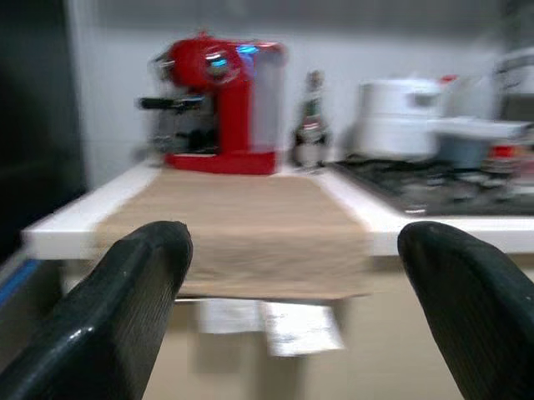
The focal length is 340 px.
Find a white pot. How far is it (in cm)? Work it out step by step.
Position in the image: (386, 97)
Endpoints: (361, 98), (440, 98)
Size in the image = 440 - 361 = 79 px
True size ≈ 17.2 cm
Distance from the camera = focal length * true size / size in the image = 340 * 17.2 / 79 = 74.0 cm
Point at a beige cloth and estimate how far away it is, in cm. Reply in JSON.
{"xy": [271, 237], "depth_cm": 39.3}
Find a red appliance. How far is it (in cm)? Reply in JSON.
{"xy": [238, 72], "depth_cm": 67.7}
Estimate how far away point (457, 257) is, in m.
0.074
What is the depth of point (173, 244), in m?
0.087
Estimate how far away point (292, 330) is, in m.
0.399
